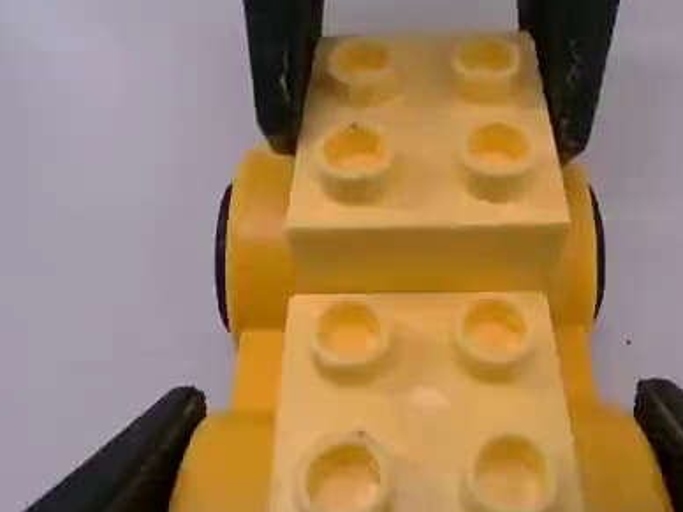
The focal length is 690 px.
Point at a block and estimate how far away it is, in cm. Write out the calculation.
Pixel: (425, 446)
Endpoints: (275, 438), (572, 438)
Apparent size = 572 - 275 = 297 px
Physical size: about 3.1 cm
Distance = focal length * physical size / apparent size = 690 * 3.1 / 297 = 7.2 cm
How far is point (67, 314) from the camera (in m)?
0.130
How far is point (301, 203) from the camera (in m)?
0.081
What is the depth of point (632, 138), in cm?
16.6
